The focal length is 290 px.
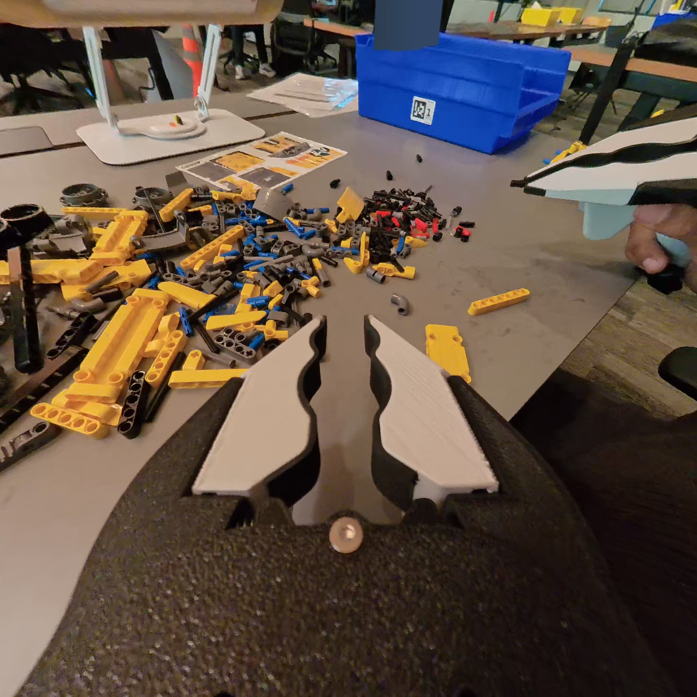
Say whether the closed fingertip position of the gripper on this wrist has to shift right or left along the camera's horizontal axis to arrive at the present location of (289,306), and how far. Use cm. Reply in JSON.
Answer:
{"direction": "left", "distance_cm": 4.4}

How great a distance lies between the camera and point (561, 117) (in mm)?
3140

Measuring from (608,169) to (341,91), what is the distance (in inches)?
26.40

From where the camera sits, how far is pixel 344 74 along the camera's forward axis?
1935 millimetres

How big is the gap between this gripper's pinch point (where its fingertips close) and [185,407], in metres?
0.105

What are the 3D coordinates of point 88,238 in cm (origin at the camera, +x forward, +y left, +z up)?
(23.9, 21.3, 9.0)

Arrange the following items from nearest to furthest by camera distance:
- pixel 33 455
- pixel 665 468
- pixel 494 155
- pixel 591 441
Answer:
1. pixel 33 455
2. pixel 665 468
3. pixel 591 441
4. pixel 494 155

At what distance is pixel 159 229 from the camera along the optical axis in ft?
0.862

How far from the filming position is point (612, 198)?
0.196m

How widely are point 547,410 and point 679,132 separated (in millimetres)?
246

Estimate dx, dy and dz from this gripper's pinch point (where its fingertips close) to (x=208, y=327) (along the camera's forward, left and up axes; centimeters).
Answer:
(4.1, 9.3, -0.1)

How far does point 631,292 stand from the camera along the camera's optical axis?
4.740 feet

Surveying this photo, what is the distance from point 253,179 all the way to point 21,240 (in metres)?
0.226

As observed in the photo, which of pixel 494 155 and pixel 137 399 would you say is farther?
pixel 494 155

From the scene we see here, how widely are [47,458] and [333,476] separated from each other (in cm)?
14.2

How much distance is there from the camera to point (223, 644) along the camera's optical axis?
40mm

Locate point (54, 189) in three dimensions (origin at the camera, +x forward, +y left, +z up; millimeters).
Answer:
(312, 314, 170)

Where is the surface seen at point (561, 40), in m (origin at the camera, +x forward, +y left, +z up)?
(3.041, -2.210, 3.203)

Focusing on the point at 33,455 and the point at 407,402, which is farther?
the point at 33,455

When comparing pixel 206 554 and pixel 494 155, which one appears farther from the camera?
pixel 494 155

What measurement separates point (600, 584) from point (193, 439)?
0.286 feet

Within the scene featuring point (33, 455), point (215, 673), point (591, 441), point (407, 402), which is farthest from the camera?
point (591, 441)

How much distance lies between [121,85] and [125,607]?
4494 mm

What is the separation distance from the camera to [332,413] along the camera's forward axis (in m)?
0.169

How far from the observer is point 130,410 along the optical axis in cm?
15.7

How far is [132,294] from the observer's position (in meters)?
0.206

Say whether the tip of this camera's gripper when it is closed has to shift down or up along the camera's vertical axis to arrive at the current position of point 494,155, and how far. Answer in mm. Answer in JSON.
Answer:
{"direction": "up", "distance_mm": 283}
